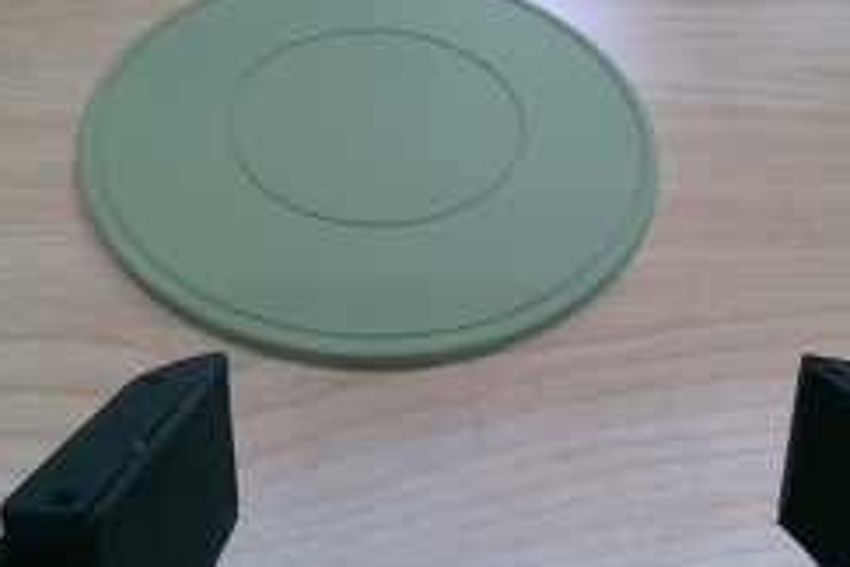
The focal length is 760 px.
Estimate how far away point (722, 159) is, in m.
0.22
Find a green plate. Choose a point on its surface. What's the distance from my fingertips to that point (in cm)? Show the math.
Where the fingertips would meet: at (508, 407), depth ≈ 11.4 cm
Green plate: at (369, 141), depth ≈ 20.8 cm
Forward = object depth - fingertip depth = 20.8 - 11.4 = 9.4 cm
Right of the fingertips ≈ -3.0 cm
Down from the fingertips ≈ -6.7 cm
Straight-line distance = √(forward² + right² + down²) = √(9.4² + (-3.0)² + (-6.7)²) = 11.9 cm
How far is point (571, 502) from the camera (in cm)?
15.9
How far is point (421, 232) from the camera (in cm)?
19.1
